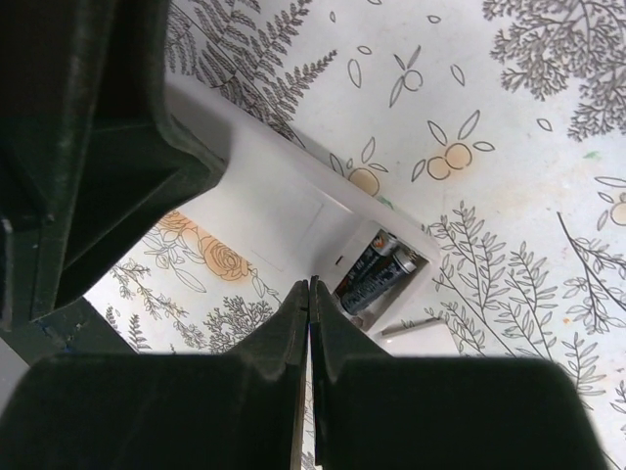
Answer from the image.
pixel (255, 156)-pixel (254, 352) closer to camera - Pixel (254, 352)
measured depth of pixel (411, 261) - 14.7 centimeters
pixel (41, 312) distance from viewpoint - 9.3 centimeters
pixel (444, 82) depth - 13.1 centimeters
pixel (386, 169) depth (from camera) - 15.0 centimeters
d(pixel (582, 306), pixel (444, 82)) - 10.0 centimeters
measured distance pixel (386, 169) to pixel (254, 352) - 9.6 centimeters
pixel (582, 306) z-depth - 14.6 centimeters
